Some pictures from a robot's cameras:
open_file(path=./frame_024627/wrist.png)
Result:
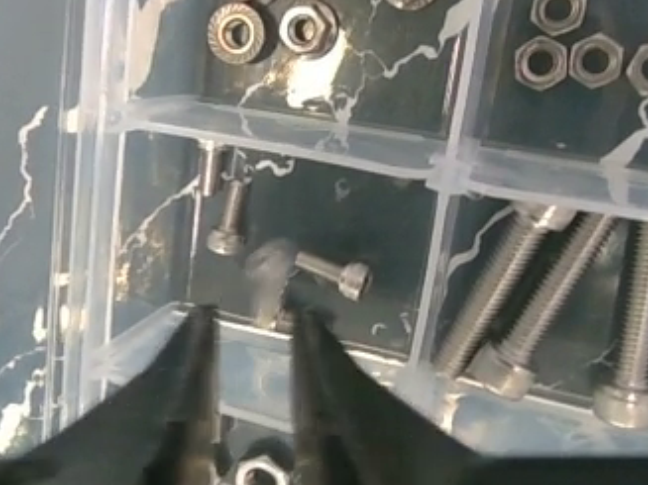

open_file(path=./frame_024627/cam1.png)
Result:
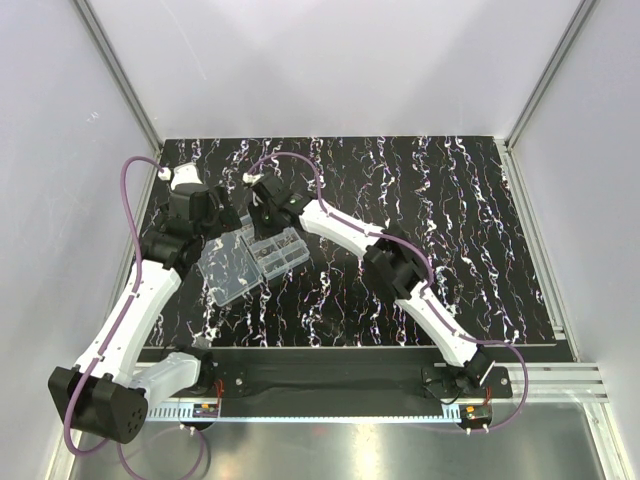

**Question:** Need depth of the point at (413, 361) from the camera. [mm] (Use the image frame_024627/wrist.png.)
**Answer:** 175 mm

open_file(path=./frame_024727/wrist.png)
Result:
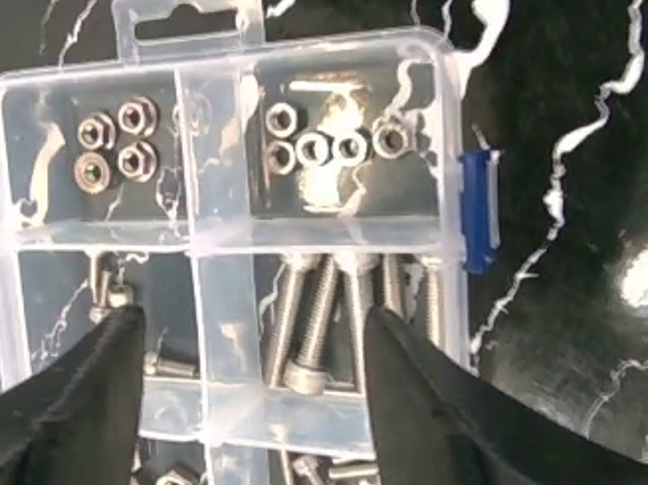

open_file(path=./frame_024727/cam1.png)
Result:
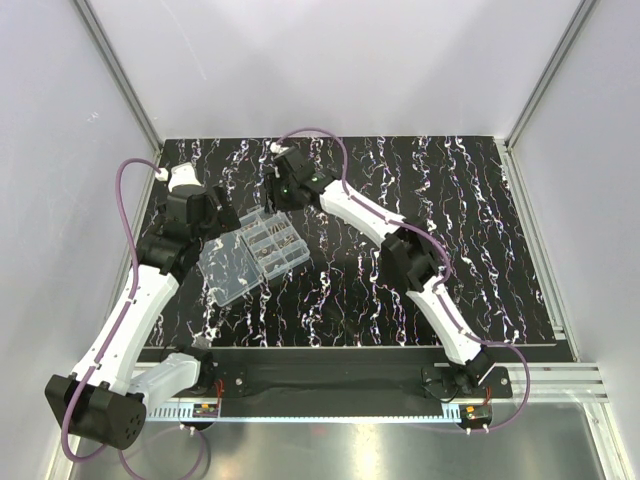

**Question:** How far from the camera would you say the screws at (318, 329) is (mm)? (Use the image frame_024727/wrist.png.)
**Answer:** 225 mm

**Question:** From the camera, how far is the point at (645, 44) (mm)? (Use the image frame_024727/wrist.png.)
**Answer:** 195 mm

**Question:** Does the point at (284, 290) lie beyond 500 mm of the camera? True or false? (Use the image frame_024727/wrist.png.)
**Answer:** False

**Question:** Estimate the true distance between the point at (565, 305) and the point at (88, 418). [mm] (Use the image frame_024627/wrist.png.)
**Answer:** 109 mm

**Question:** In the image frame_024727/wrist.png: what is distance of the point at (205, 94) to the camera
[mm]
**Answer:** 200 mm

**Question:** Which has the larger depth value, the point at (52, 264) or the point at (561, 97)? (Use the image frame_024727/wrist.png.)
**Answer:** The point at (52, 264)

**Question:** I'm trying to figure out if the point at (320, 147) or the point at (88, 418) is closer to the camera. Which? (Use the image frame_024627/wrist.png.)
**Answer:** The point at (88, 418)

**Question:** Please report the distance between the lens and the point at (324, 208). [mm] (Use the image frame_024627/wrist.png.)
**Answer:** 177 mm

